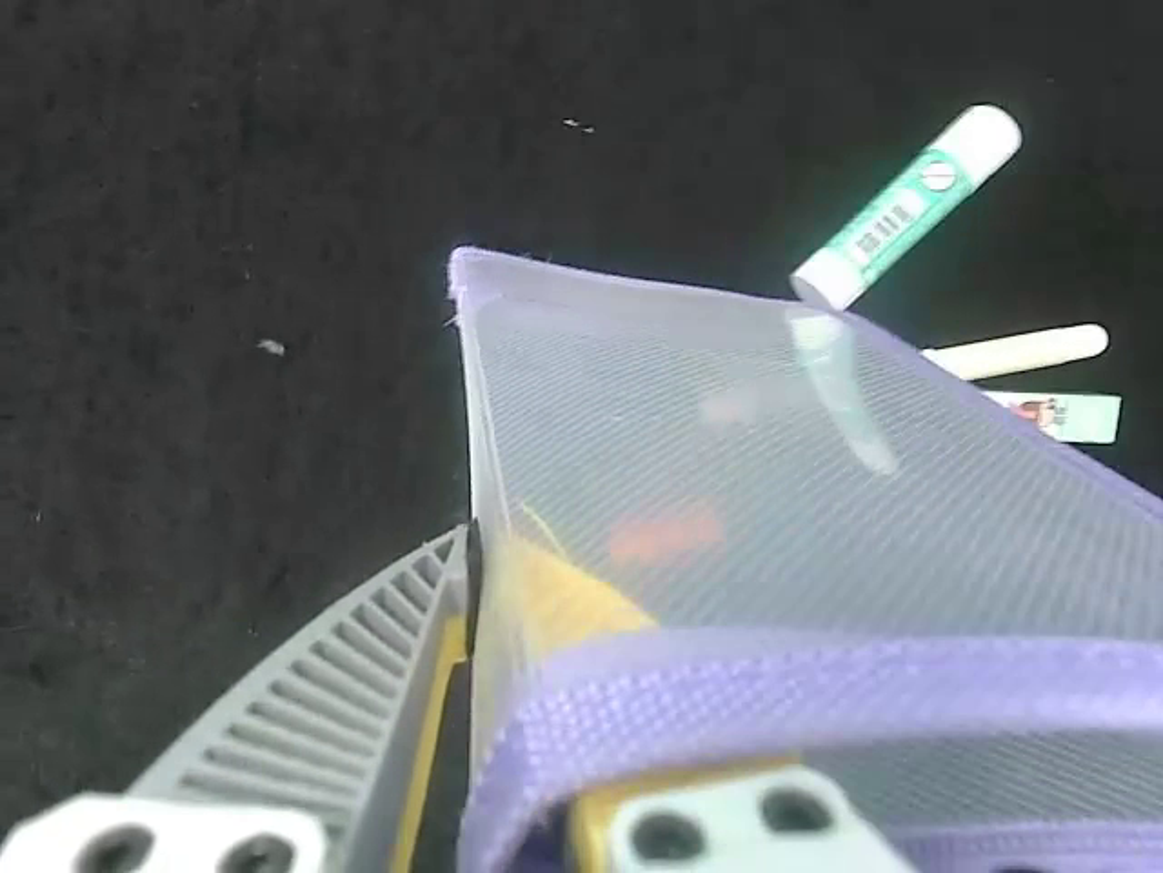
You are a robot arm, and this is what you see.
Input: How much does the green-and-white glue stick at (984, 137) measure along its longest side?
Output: 8.7 centimetres
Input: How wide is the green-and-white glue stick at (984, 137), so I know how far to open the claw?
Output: 2.0 centimetres
